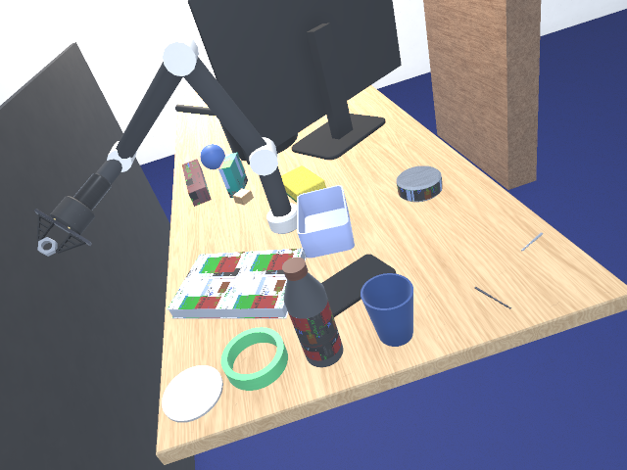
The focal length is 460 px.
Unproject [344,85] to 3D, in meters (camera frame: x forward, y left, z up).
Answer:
(1.197, -0.077, 0.383)

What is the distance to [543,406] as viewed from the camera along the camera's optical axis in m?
1.446

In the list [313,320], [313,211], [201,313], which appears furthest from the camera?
[313,211]

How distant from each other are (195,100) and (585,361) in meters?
1.681

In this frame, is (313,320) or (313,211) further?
(313,211)

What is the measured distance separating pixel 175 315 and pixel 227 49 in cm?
54.4

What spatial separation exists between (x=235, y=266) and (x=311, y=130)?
1.987 feet

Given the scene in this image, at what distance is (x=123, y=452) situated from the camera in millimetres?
1104

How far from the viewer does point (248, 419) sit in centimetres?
60.8

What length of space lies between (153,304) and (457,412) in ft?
3.594

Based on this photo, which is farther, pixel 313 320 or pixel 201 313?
pixel 201 313

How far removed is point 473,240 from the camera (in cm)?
78.5

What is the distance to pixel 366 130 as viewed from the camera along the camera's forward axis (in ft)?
3.938

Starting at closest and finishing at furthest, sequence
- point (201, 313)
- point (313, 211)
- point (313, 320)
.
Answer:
1. point (313, 320)
2. point (201, 313)
3. point (313, 211)

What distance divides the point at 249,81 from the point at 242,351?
58.7 cm

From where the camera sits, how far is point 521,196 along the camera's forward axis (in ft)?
7.492

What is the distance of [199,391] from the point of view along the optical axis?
659mm

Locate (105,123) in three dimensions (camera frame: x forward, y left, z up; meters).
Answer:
(1.815, 0.841, 0.449)

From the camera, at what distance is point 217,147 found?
123.8 centimetres

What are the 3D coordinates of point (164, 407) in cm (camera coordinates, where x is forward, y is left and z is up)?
(65.0, 21.4, -24.8)

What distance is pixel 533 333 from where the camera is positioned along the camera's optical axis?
0.630m

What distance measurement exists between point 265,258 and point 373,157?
0.411m

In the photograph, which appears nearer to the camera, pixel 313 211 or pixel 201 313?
pixel 201 313
